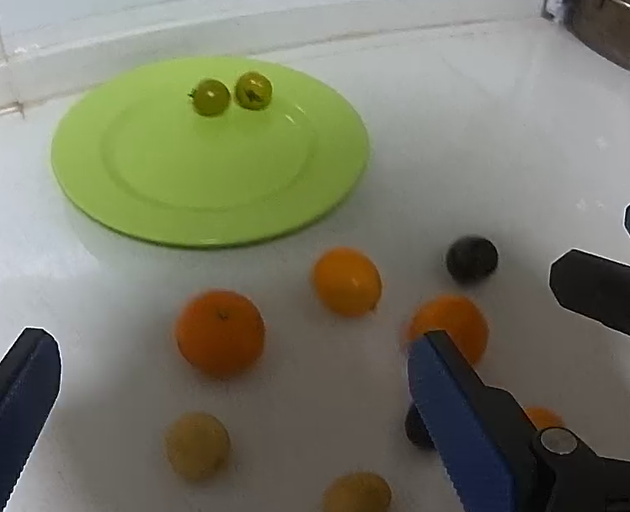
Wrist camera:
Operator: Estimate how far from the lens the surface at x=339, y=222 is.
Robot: From where the picture was taken, the surface at x=339, y=222 is about 31.9 centimeters away.
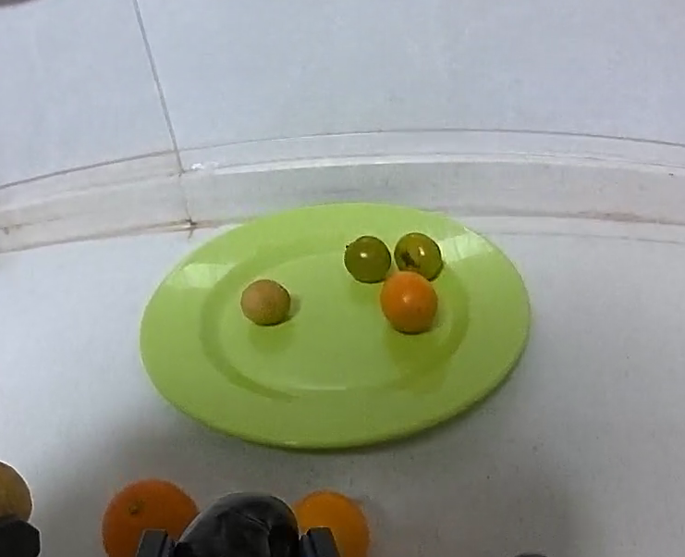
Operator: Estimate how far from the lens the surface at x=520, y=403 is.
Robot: From where the picture was taken, the surface at x=520, y=403 is about 26.5 centimeters away.
